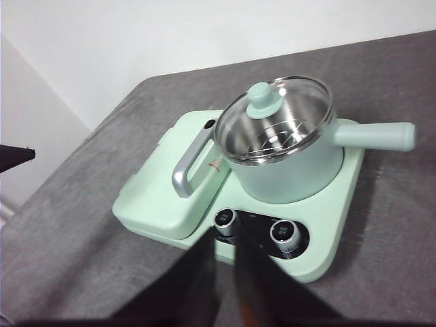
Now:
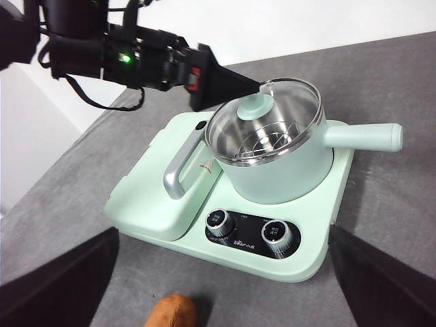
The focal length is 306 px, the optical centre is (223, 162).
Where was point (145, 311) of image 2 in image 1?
hidden
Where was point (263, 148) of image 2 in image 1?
[273, 147]
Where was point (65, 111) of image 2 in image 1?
[75, 109]
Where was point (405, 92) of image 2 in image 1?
[418, 90]
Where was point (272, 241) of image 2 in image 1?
[281, 241]
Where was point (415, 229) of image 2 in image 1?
[427, 230]
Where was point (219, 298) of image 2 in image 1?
[227, 297]
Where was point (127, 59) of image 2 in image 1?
moved
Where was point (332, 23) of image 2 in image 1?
[342, 20]
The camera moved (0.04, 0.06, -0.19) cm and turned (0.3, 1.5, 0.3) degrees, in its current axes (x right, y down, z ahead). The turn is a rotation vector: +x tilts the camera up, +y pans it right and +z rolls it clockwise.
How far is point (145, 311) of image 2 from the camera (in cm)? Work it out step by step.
Match in image 1: hidden, so can't triangulate
Depth by eye ≈ 44.4 cm
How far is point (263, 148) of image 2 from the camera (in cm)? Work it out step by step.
Match in image 1: (273, 147)
Lens distortion: small
With the camera's turn undone = (273, 147) rotated by (-0.3, -1.5, -0.3) degrees = (265, 148)
Disparity in x = 265 − 263 = 2 px, too small to triangulate
Depth by eye ≈ 40.0 cm
